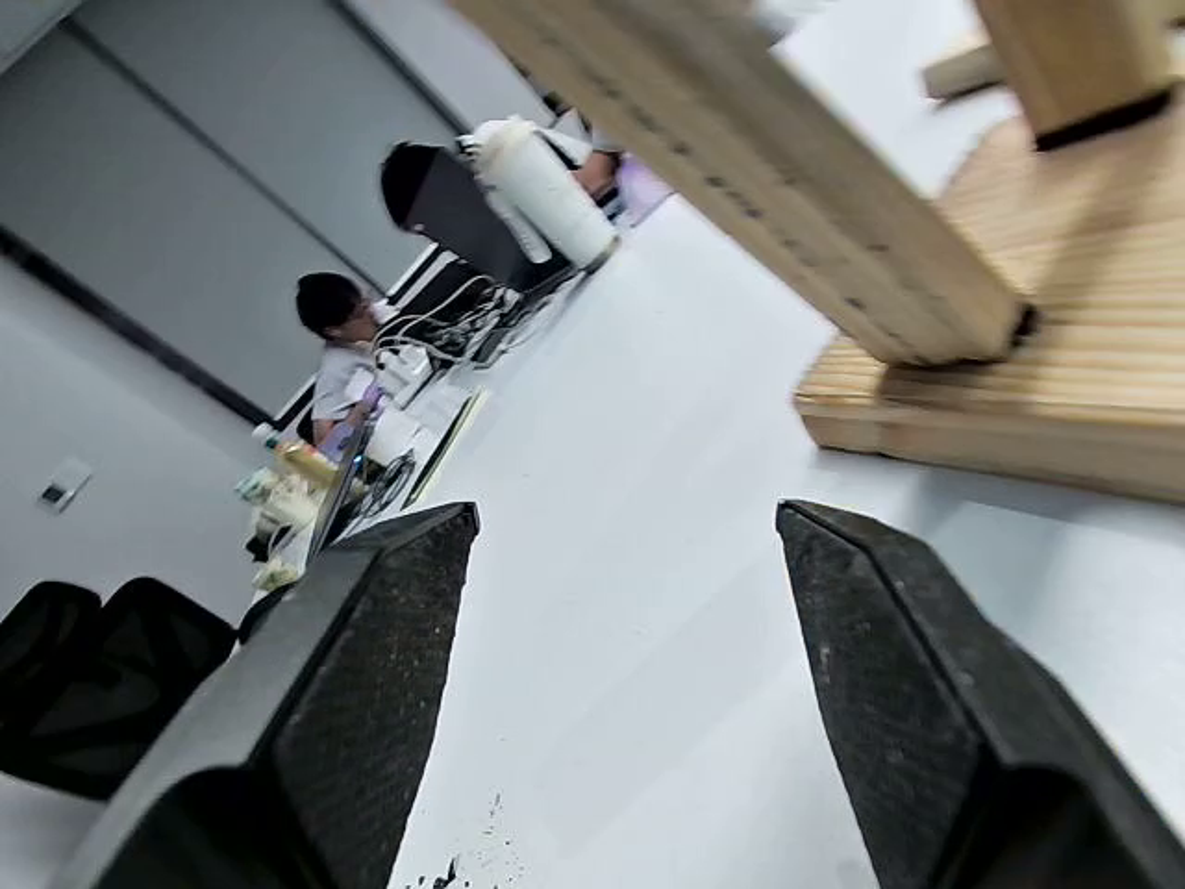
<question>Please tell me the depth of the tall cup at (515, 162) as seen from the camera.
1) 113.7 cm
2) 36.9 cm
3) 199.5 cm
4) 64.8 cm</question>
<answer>4)</answer>
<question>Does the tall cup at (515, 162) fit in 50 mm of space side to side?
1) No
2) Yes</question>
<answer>1)</answer>
